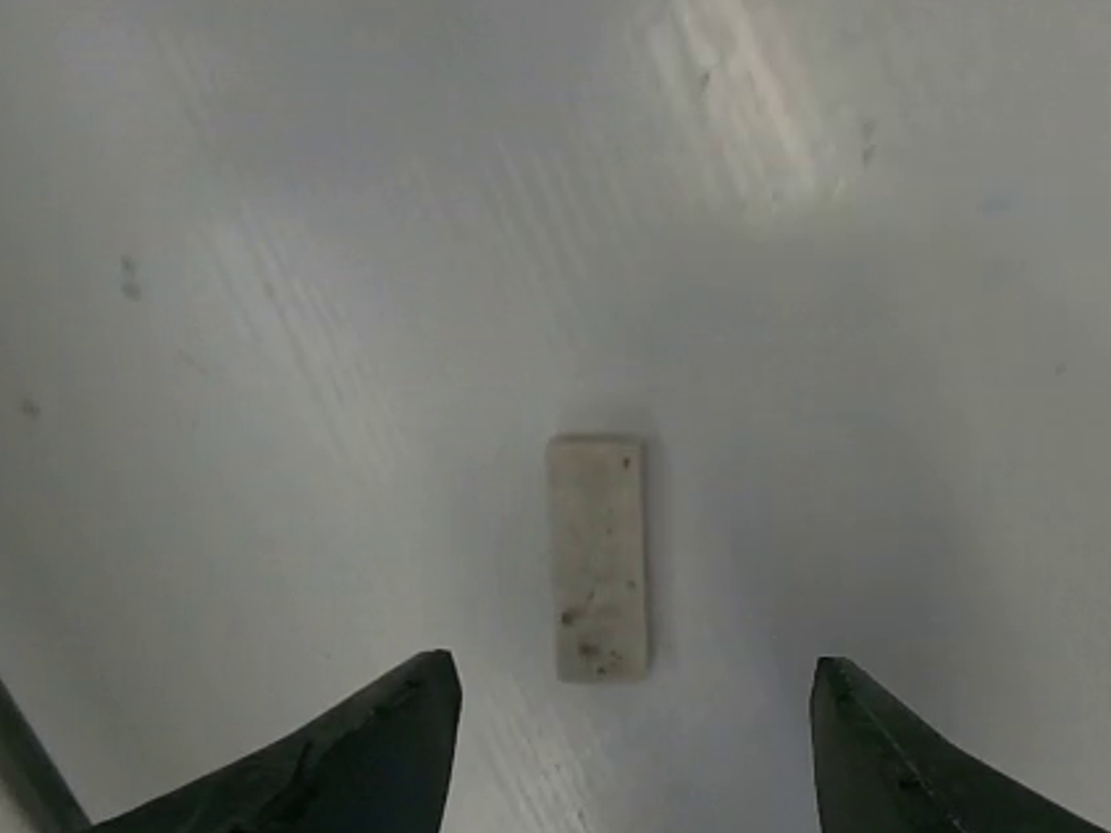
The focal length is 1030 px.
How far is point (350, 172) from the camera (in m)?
0.213
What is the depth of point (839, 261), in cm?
21.0
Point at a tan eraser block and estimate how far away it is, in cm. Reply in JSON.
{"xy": [597, 474], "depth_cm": 21.6}
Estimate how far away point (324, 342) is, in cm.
22.4
